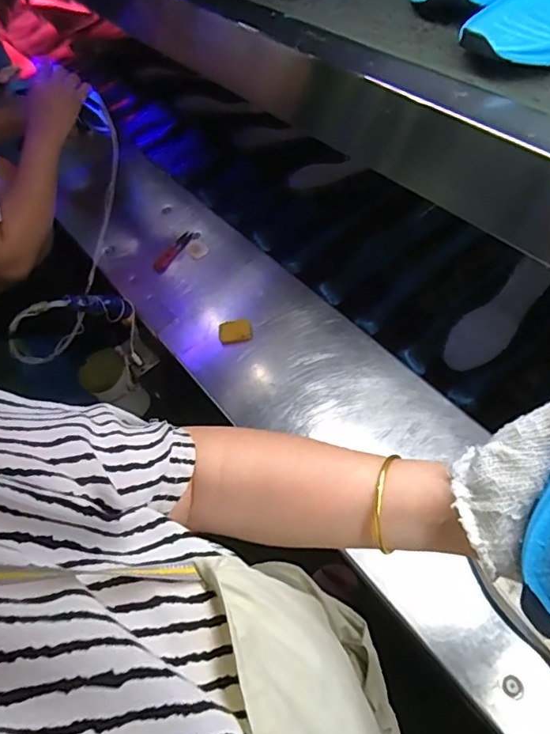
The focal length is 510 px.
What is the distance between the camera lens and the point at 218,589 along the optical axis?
0.845 ft

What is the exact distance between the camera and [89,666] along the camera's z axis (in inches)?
7.55

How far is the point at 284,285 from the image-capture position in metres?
0.87

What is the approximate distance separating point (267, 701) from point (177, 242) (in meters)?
0.85

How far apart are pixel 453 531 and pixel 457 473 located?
3.6 cm

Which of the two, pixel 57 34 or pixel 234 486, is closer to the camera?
pixel 234 486

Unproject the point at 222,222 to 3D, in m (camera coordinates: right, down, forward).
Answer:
(-0.105, -0.296, 1.003)

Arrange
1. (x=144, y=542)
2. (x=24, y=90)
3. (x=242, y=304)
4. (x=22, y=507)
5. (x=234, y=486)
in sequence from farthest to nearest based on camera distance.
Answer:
(x=24, y=90), (x=242, y=304), (x=234, y=486), (x=144, y=542), (x=22, y=507)

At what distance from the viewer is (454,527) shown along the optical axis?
0.31 metres

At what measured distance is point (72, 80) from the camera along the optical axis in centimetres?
88.3

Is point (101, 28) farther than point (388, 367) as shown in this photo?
Yes

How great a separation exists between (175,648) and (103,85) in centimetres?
159.7

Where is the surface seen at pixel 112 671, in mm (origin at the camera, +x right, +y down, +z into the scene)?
(-57, 104, 195)

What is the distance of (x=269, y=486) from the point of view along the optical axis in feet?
1.11

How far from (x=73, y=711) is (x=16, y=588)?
0.148 feet

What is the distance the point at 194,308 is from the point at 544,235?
607 millimetres

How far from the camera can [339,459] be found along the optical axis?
34.5 centimetres

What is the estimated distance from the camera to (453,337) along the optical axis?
0.80m

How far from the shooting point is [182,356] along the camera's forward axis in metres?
0.84

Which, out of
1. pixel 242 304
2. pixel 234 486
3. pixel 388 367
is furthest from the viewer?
pixel 242 304

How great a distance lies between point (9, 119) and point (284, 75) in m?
0.64

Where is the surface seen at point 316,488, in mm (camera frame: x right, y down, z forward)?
(27, 74, 335)

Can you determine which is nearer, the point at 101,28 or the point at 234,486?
the point at 234,486
